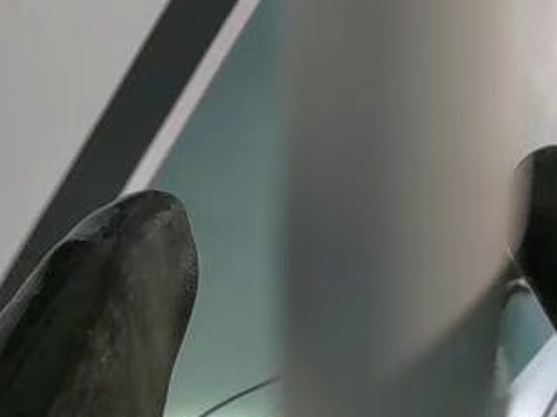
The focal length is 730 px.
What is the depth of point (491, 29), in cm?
8.4
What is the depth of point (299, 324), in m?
0.092
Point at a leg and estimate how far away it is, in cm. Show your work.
Position in the image: (408, 128)
Edges: (290, 121), (524, 132)
Span in pixels = sqrt((524 - 290)**2 + (132 - 121)**2) = 234 px
Actual span ~ 2.9 cm
Depth = focal length * actual span / span in pixels = 730 * 2.9 / 234 = 9.0 cm
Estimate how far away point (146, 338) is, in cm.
8.0
